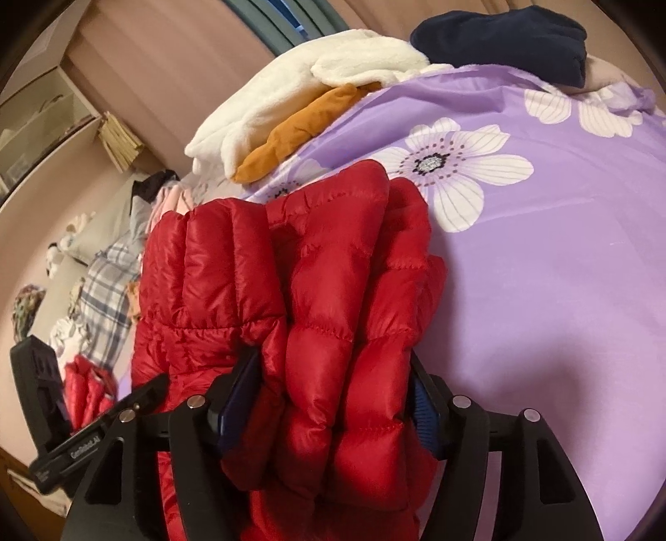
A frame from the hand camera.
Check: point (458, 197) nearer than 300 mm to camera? yes
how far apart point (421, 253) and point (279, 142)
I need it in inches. 15.9 in
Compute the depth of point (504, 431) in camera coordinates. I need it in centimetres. 6.1 cm
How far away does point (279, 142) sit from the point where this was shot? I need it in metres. 0.409 m
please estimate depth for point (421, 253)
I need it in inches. 4.7 in
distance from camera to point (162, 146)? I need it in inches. 46.0 in
